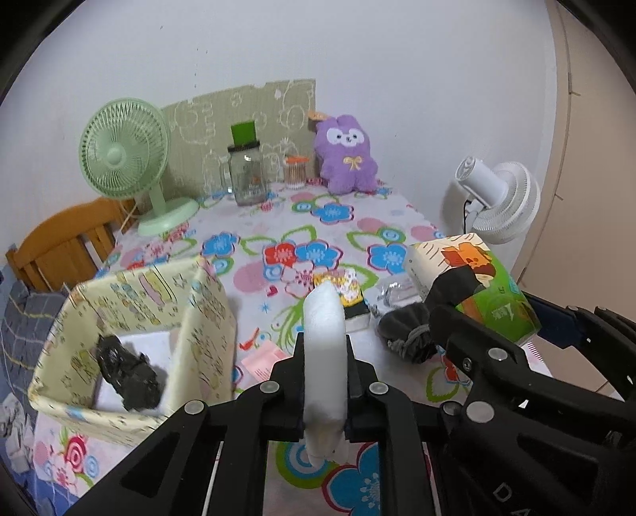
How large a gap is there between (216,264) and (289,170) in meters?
0.314

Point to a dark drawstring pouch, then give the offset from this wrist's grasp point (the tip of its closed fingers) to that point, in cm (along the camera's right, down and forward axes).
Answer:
[410,333], offset (8.1, 1.6, 7.6)

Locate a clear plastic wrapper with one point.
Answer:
(392, 291)

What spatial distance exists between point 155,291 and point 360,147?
50.7 centimetres

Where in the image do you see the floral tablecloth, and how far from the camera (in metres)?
[329, 222], 0.436 metres

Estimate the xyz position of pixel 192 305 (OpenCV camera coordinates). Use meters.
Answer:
(-0.093, 0.020, 0.161)

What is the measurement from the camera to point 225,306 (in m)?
0.230

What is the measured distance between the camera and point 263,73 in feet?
1.423

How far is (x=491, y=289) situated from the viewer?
98 mm

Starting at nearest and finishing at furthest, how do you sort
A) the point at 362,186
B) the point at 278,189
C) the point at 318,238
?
1. the point at 318,238
2. the point at 362,186
3. the point at 278,189

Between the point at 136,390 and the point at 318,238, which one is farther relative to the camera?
the point at 318,238

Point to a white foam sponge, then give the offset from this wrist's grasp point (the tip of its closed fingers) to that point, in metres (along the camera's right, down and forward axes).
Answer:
(324, 349), offset (0.002, -0.007, -0.040)

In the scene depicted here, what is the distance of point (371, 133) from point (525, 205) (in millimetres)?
477

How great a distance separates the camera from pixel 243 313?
28.1 cm

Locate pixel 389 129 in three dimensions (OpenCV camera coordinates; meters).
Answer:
(0.197, -0.422, 0.586)

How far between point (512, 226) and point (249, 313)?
26.98 inches

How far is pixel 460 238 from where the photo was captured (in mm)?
125

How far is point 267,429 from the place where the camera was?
6.4 centimetres

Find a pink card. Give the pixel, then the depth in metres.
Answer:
(262, 359), 0.222 metres

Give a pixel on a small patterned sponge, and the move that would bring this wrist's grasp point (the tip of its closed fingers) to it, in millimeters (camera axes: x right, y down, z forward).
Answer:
(349, 297), offset (31, -13, 131)

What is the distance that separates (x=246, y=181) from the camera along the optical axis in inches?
18.84

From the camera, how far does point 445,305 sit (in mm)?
100

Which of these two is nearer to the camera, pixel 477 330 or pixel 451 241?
pixel 477 330
